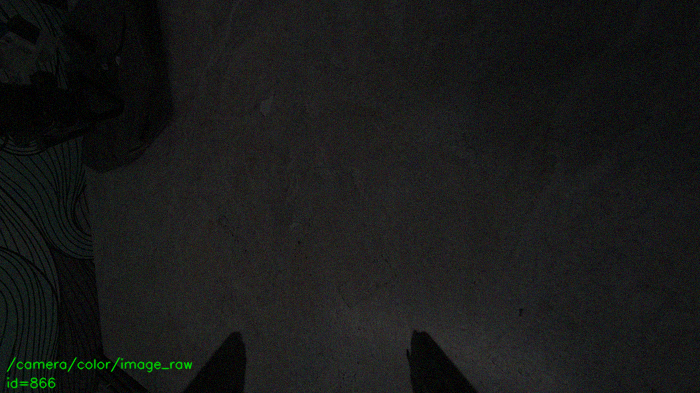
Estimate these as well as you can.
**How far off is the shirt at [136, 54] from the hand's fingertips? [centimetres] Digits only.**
43

